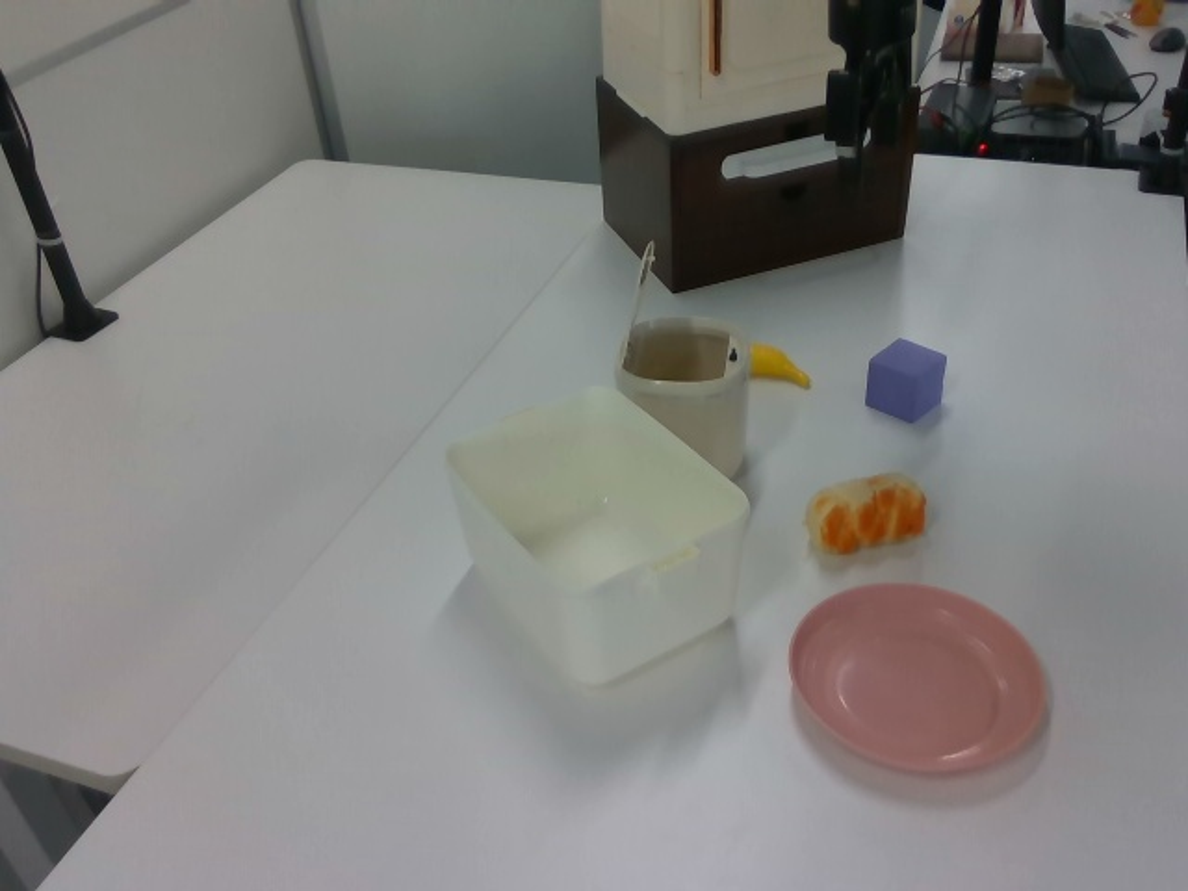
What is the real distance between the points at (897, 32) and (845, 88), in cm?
6.4
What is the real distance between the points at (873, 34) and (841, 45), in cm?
3.0
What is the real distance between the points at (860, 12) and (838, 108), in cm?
8.0
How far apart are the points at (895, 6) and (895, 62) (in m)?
0.067
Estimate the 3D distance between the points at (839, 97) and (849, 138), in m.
0.036
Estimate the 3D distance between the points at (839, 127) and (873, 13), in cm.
9.8
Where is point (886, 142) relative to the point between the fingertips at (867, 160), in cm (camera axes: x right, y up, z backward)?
2.4, 2.5, -2.6
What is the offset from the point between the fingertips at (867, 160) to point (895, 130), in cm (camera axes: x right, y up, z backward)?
3.0, 3.2, -1.5
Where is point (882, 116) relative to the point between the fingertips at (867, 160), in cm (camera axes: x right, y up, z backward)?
1.8, 4.6, -1.4
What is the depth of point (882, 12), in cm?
95.4
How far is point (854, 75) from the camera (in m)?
0.963
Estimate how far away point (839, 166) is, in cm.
102.5
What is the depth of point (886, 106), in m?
1.076
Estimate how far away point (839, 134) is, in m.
0.991
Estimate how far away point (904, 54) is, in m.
1.053
